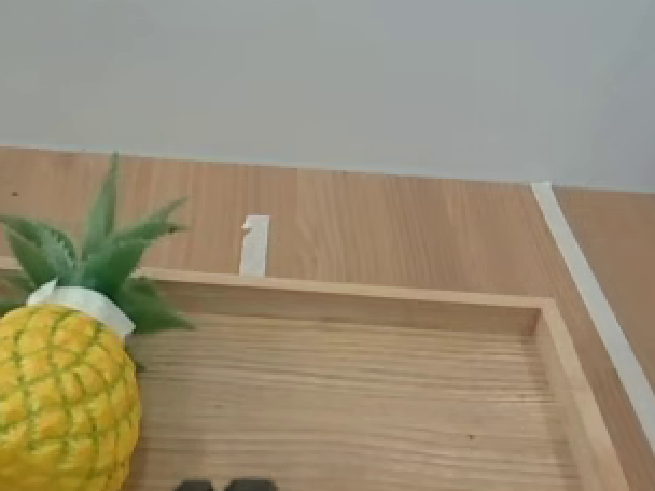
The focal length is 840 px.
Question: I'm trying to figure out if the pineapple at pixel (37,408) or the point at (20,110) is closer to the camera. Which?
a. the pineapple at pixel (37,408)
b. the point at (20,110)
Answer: a

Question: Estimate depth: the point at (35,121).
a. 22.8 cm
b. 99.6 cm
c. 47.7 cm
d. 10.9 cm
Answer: c

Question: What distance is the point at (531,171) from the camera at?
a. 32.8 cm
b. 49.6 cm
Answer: b

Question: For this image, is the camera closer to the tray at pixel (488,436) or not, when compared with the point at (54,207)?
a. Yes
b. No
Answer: a

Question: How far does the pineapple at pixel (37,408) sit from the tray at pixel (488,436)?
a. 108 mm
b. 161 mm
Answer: b

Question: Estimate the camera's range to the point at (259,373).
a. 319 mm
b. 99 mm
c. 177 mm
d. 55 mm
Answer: a

